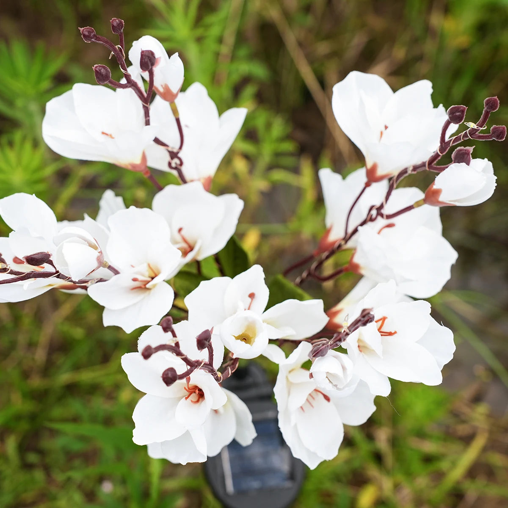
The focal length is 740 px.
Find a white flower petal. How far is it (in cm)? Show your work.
Position in the image: (296, 318)
Opposite edges: (261, 318), (327, 318)
Size in pixels = 327 - 261 = 66 px
Real size ≈ 4.4 cm
Distance = focal length · real size / size in pixels = 740 · 4.4 / 66 = 49.3 cm
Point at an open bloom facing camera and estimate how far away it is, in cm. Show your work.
Position in the image: (251, 313)
Opposite edges: (185, 301), (323, 325)
Size in pixels = √((323 - 185)² + (325 - 301)²) = 140 px
Real size ≈ 9.1 cm
Distance = focal length · real size / size in pixels = 740 · 9.1 / 140 = 48.1 cm
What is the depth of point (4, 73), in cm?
85.0
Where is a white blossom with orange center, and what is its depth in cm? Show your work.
Position in the image: (183, 402)
Opposite edges: (142, 334), (216, 454)
Size in pixels = √((216 - 142)² + (454 - 334)²) = 141 px
Real size ≈ 8.9 cm
Distance = focal length · real size / size in pixels = 740 · 8.9 / 141 = 46.7 cm
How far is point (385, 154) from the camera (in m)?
0.507
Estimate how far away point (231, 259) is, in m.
0.588
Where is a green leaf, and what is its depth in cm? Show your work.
Position in the image: (97, 432)
Opposite edges: (46, 423), (131, 440)
Size in pixels = √((131 - 46)² + (440 - 423)²) = 87 px
Real size ≈ 8.7 cm
Distance = focal length · real size / size in pixels = 740 · 8.7 / 87 = 74.0 cm
